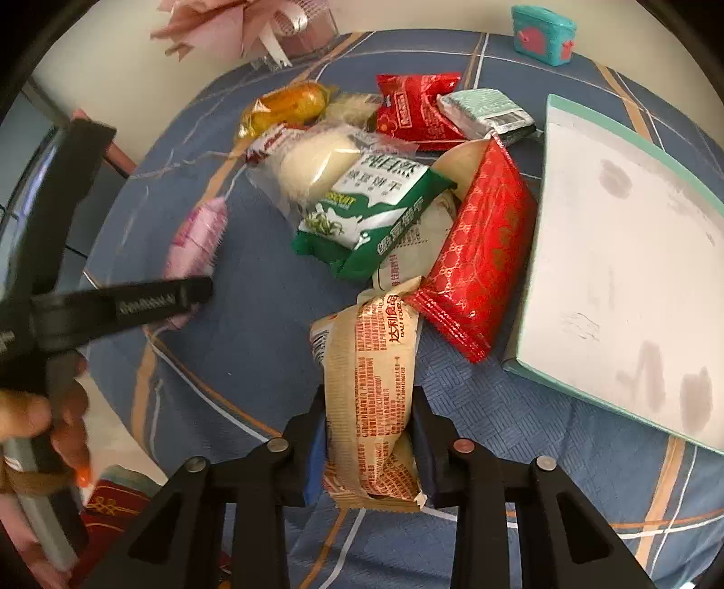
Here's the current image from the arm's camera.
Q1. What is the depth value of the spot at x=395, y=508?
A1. 9.2 centimeters

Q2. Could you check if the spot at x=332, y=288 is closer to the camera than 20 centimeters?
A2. yes

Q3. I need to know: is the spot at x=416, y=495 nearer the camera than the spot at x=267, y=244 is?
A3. yes

